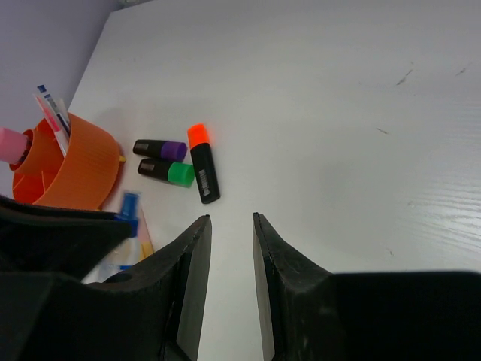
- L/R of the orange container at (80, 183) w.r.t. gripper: Left
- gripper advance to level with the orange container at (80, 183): 175 mm
